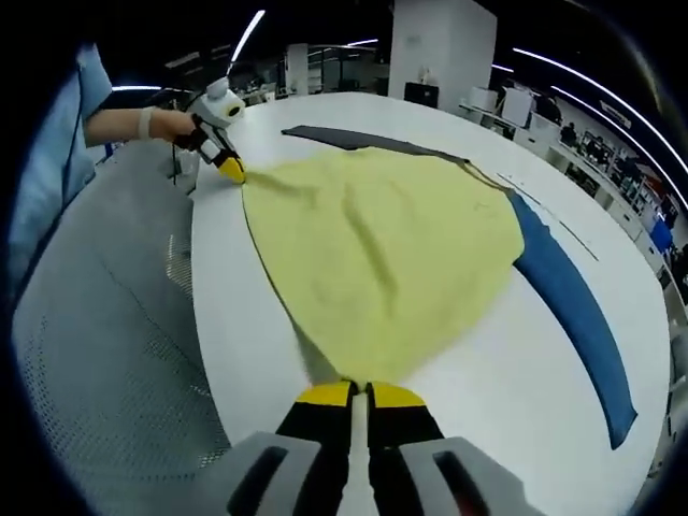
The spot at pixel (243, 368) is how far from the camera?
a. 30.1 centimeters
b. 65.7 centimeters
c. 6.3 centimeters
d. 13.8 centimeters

d. 13.8 centimeters

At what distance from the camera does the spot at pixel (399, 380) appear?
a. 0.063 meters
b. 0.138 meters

b. 0.138 meters

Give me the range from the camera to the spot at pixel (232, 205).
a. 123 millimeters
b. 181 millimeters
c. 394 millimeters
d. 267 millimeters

d. 267 millimeters

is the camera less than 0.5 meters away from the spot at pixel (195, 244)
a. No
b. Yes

b. Yes

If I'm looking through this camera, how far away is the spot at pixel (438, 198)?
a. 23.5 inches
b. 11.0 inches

b. 11.0 inches

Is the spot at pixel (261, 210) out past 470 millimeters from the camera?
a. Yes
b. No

b. No

